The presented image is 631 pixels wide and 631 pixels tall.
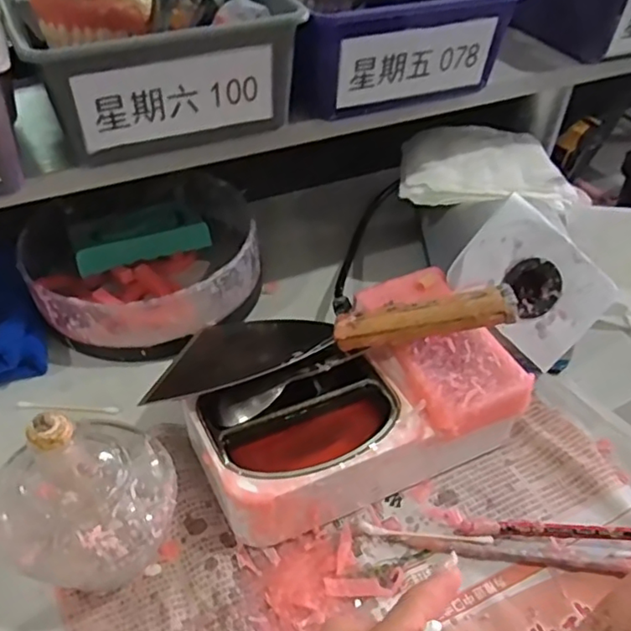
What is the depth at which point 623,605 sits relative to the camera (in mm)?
156

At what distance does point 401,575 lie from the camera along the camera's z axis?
12.03 inches

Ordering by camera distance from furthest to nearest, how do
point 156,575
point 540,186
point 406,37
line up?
1. point 540,186
2. point 406,37
3. point 156,575

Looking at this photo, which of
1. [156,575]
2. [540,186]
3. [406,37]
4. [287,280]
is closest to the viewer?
[156,575]

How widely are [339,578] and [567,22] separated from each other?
0.489 metres

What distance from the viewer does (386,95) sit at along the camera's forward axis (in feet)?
1.395

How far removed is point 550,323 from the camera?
0.413 meters

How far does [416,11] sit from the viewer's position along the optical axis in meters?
0.394

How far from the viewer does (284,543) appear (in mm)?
318

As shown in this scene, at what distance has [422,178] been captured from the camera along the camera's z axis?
0.490 meters

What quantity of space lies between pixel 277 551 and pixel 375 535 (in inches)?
2.30

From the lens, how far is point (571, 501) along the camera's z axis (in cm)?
34.9

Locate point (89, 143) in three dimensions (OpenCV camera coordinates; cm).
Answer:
(-13.0, -9.4, 35.0)

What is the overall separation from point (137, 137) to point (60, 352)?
0.177m

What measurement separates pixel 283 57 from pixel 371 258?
21.2cm

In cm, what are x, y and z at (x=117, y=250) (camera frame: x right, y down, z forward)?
(-16.2, -4.9, 48.4)

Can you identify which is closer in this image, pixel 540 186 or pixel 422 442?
pixel 422 442

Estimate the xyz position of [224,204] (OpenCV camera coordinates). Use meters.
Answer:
(-0.083, -0.094, 0.542)

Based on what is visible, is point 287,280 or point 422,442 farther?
point 287,280

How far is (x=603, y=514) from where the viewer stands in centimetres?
34.3

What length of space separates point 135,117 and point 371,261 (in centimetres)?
25.3

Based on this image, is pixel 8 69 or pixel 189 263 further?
pixel 189 263

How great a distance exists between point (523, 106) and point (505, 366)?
33.7 cm
